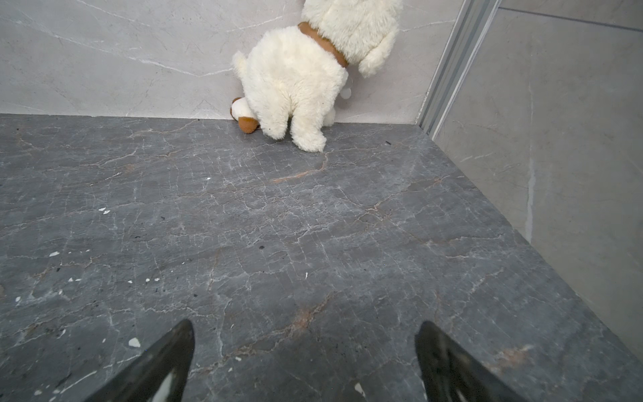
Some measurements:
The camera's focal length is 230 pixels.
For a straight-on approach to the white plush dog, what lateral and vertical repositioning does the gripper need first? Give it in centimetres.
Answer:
2.4 left; 9.5 up
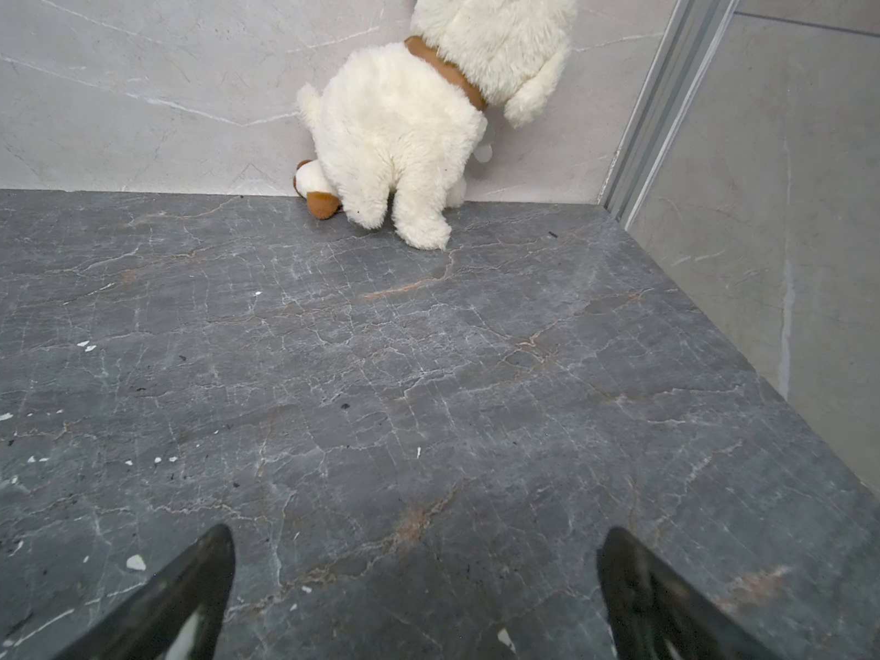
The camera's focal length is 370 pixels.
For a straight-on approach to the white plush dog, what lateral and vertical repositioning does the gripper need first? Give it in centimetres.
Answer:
2.4 left; 9.5 up
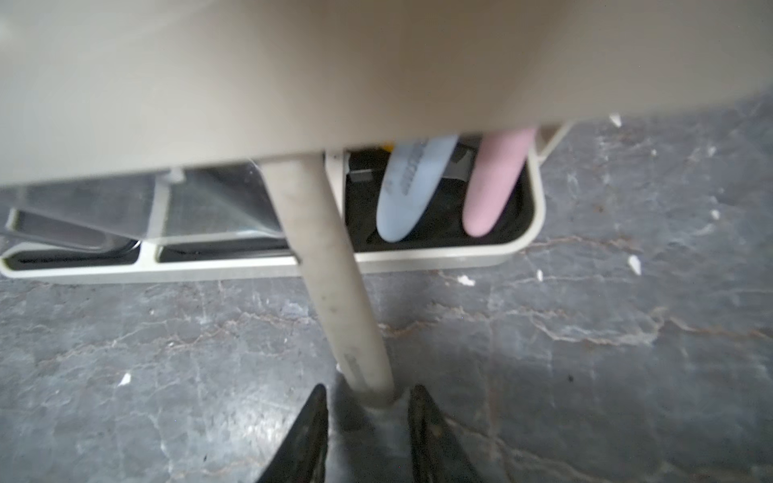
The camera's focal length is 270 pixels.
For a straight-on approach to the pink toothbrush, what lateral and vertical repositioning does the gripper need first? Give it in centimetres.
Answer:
3.9 right; 5.9 up
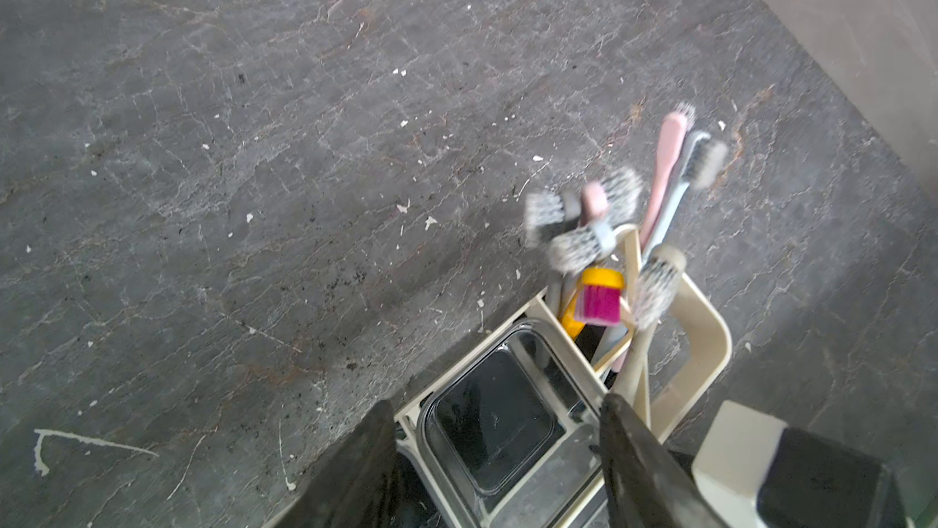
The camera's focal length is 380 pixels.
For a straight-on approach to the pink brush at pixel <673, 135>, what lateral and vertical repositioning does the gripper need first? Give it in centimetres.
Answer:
6.6 right; 4.8 up
